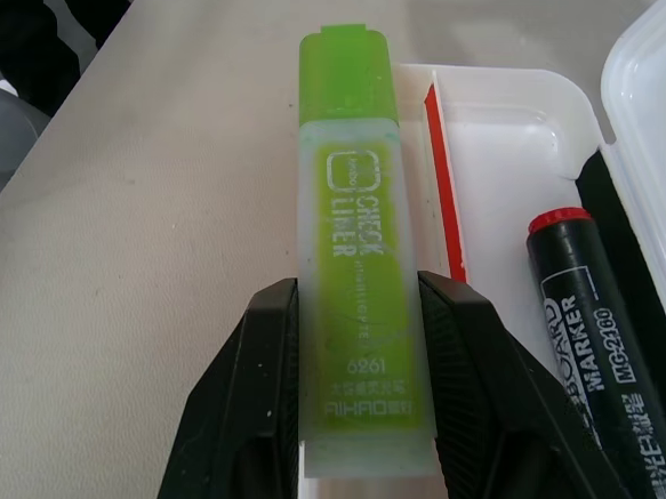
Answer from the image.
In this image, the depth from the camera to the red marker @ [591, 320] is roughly 10.8 cm.
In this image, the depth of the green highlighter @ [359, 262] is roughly 8.9 cm.
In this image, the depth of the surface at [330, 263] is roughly 8.9 cm.
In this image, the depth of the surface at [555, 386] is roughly 6.3 cm.
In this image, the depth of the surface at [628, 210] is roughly 12.2 cm.
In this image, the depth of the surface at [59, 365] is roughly 11.3 cm.
